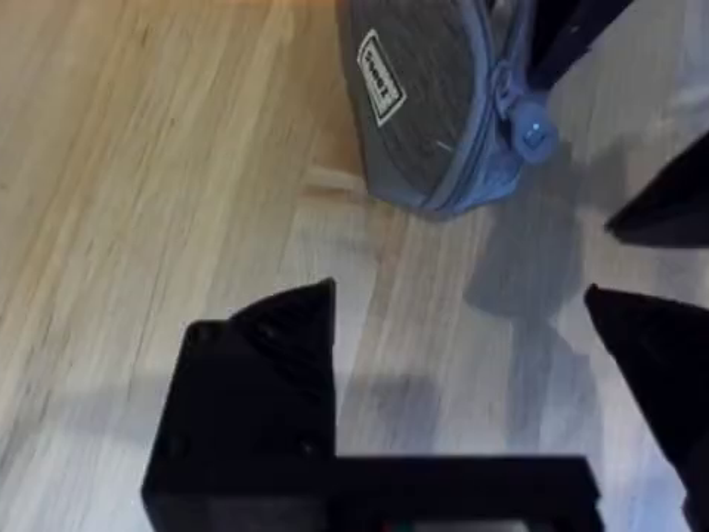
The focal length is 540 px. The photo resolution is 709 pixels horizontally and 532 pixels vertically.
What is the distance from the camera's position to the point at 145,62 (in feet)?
0.899

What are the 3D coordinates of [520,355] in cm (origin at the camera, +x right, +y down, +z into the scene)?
(8.0, 4.3, 26.1)

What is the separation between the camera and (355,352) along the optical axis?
25.0 cm

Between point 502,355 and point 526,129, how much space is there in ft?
0.349

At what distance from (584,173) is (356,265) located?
135 millimetres

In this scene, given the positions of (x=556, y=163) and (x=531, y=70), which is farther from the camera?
(x=556, y=163)

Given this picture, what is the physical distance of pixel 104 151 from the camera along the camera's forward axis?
0.851ft

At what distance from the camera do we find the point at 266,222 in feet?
0.856

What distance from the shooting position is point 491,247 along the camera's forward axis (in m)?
0.274

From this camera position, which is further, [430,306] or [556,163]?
[556,163]

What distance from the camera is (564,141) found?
11.65 inches

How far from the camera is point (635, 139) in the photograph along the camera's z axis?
0.302 meters

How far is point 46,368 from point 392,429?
0.508ft

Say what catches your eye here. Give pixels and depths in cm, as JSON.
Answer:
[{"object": "bag", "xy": [426, 104], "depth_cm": 22.6}]

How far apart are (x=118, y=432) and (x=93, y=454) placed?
1.3cm

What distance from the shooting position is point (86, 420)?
0.227 metres

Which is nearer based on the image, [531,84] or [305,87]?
[531,84]

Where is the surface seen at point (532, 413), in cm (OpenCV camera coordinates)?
(8.3, 6.9, 25.4)
